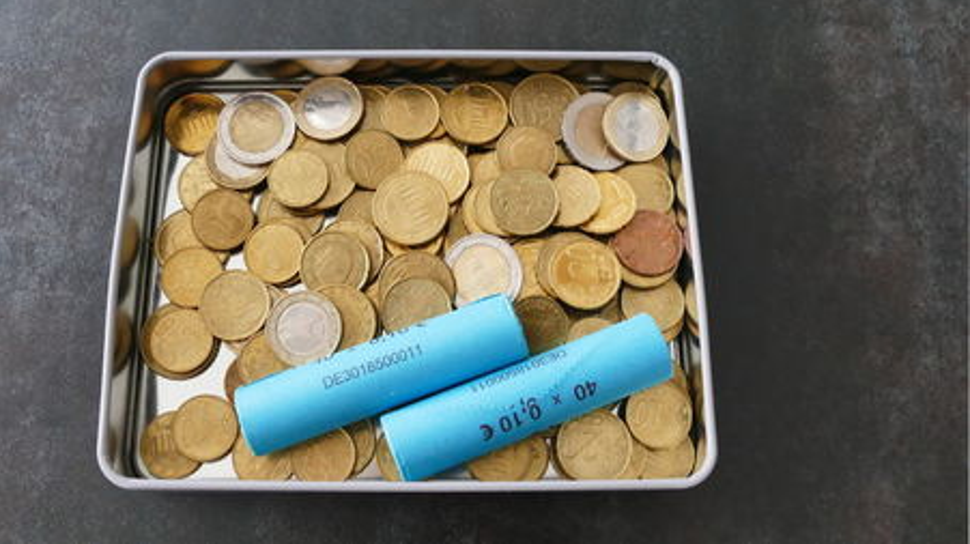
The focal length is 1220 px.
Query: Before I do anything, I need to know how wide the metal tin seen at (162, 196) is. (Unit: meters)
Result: Around 0.18 m.
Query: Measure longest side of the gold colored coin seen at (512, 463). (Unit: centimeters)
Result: Around 2 cm.
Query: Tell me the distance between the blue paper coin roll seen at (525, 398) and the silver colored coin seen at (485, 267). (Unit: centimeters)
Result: Around 5 cm.
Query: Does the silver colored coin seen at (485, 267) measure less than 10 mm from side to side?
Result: No.
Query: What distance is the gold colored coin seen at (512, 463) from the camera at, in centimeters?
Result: Around 35 cm.
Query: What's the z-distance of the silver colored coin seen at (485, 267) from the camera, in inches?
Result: Around 14 in.
